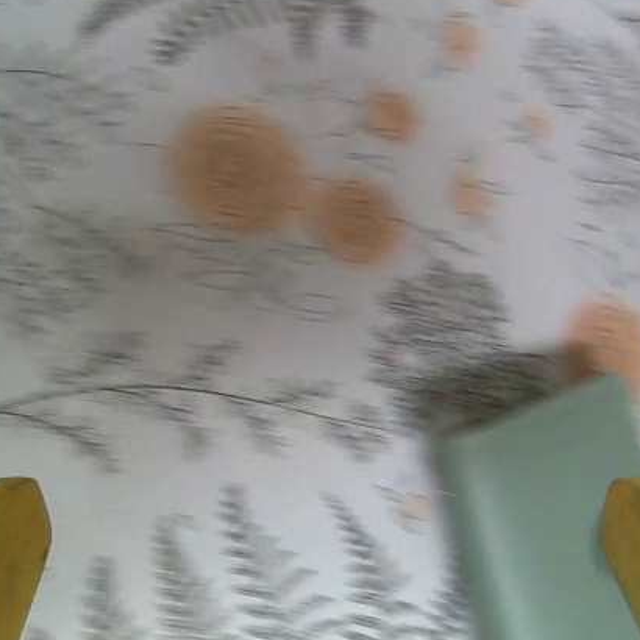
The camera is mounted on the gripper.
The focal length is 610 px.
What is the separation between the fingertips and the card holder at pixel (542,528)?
About 4.2 inches.
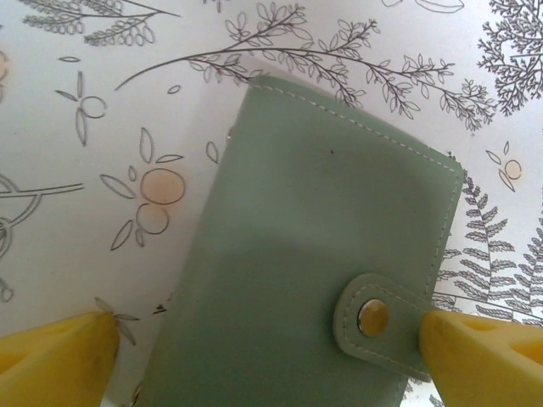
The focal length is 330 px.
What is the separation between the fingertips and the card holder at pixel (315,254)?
About 0.9 inches.
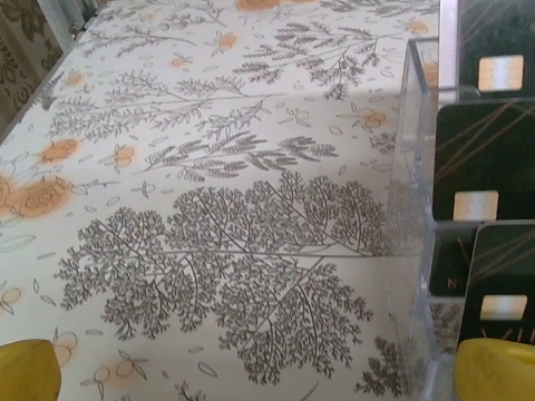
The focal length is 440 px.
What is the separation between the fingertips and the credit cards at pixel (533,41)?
About 4.0 inches.
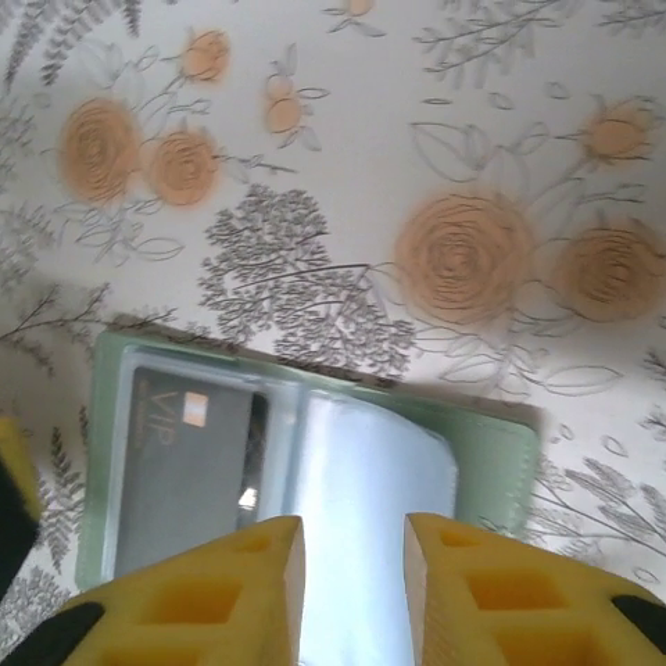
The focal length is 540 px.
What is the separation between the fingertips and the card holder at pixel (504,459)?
About 3.3 inches.
